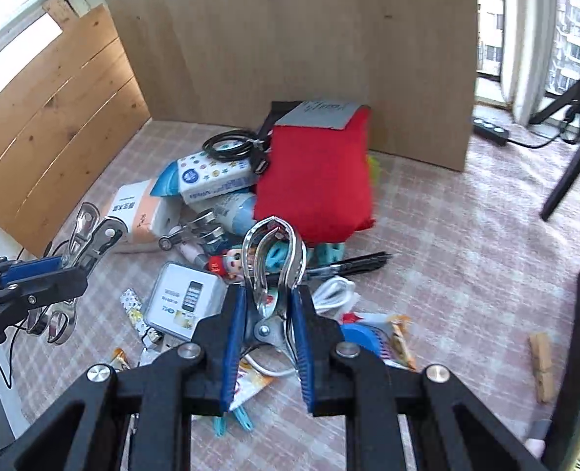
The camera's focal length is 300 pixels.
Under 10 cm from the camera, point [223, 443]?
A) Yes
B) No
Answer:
B) No
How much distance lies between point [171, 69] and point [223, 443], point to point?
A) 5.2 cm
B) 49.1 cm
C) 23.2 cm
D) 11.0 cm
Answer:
B) 49.1 cm
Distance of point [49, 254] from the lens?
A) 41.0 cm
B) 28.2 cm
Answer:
A) 41.0 cm
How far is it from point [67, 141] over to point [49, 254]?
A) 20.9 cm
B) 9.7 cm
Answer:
A) 20.9 cm
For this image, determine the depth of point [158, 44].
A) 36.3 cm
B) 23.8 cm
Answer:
A) 36.3 cm
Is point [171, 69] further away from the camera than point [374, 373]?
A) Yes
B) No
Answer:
A) Yes
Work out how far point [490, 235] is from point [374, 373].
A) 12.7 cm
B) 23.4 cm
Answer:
B) 23.4 cm
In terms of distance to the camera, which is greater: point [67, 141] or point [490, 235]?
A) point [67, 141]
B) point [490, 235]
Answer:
A) point [67, 141]
